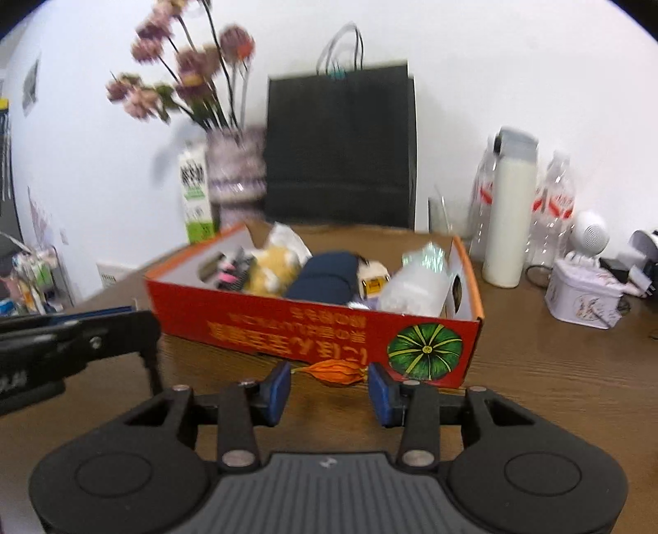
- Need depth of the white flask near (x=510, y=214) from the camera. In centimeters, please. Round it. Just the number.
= 36
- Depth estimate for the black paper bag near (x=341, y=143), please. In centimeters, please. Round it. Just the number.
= 43
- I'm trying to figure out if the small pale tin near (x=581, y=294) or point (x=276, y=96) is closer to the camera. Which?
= small pale tin near (x=581, y=294)
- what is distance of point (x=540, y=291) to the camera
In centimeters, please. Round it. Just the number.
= 39
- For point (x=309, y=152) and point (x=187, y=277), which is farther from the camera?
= point (x=309, y=152)
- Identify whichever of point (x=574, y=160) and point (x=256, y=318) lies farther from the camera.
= point (x=574, y=160)
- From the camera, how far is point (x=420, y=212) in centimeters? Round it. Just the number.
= 53
